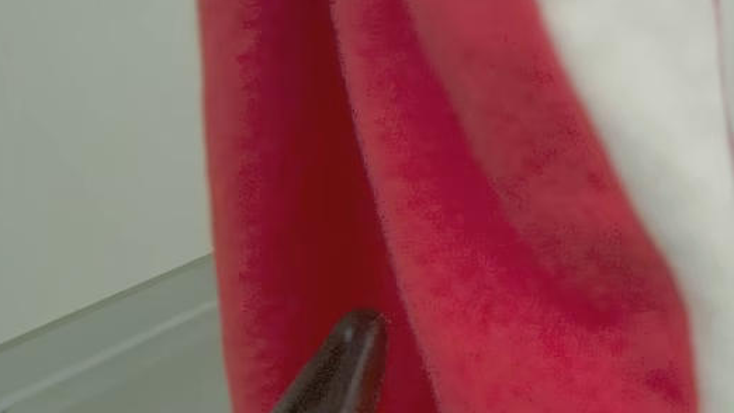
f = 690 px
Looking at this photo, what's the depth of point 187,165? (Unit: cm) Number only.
78.6
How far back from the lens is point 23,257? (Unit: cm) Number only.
71.5
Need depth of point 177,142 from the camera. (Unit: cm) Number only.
77.3
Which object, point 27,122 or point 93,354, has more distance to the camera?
point 93,354
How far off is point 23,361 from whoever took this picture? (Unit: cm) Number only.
75.2
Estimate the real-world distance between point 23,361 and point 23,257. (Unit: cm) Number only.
11.4
